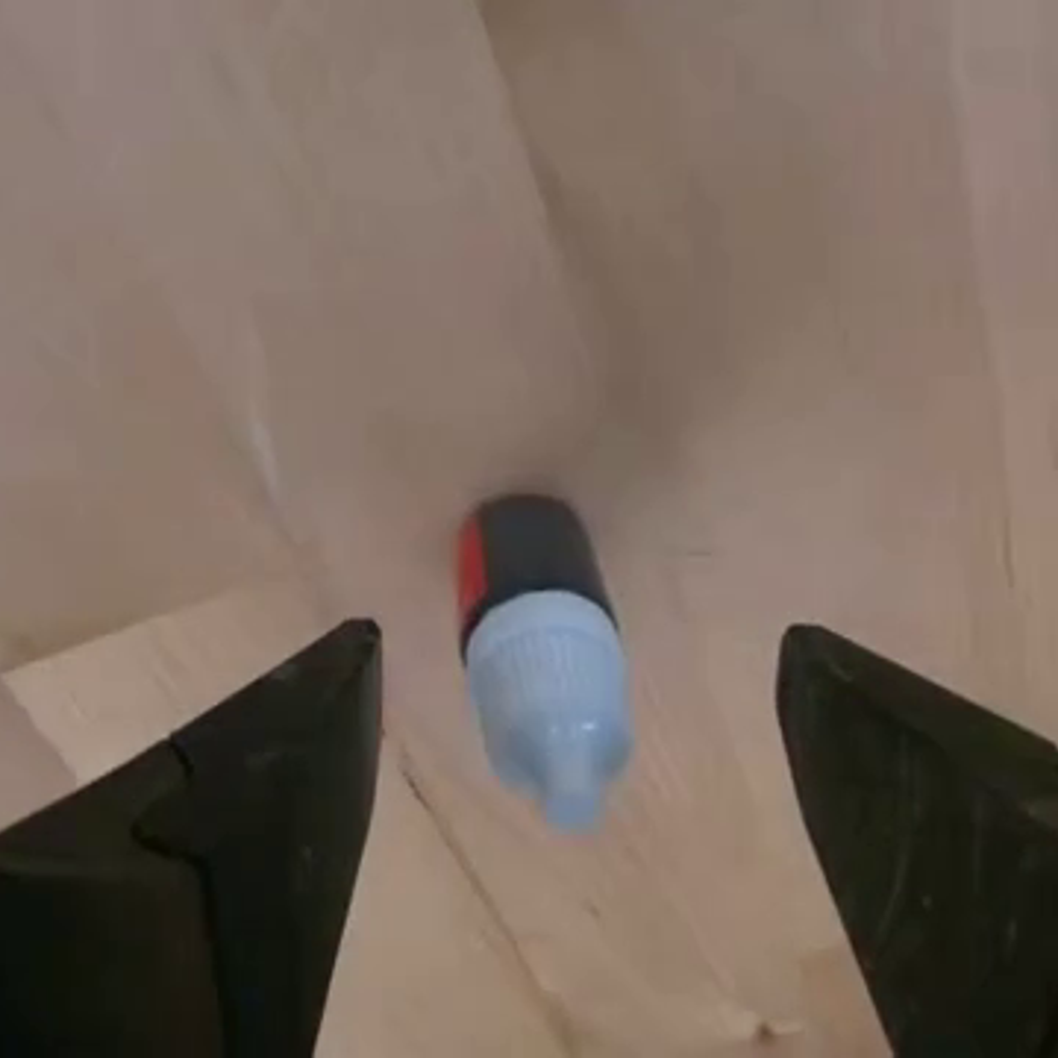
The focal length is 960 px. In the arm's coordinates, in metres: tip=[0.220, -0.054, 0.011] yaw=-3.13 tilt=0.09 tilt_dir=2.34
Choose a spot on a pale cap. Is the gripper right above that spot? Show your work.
Pale cap: pixel (536, 653)
Going straight down, the gripper lands at: (591, 692)
Gap right in the image ≈ -0.007 m
Gap up in the image ≈ 0.009 m
Image right, in the arm's axes = (cos(yaw), sin(yaw)) = (cos(-3.13), sin(-3.13)) = (-1.000, -0.012)
Image up, in the arm's axes = (-sin(yaw), cos(yaw)) = (0.012, -1.000)
Move = gap right × image right + gap up × image up = -0.007 × (-1.000, -0.012) + 0.009 × (0.012, -1.000) = (0.007, -0.009) m
New position = tip + move = (0.220, -0.054) + (0.007, -0.009) = (0.227, -0.063) m
Distance to move = √(0.007² + (-0.009)²) = 0.011 m
Lined up (within 0.02 m)? 0.011 < 0.02, so yes
